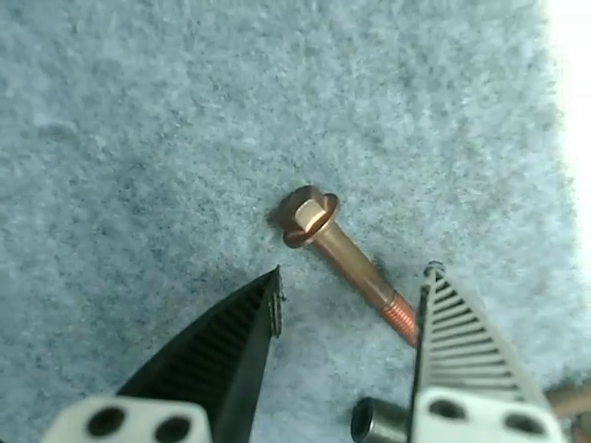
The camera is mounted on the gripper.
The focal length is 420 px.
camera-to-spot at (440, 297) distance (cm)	10.2
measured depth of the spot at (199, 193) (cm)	12.9
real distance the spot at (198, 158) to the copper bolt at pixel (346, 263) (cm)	5.5
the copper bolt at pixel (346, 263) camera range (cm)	12.8
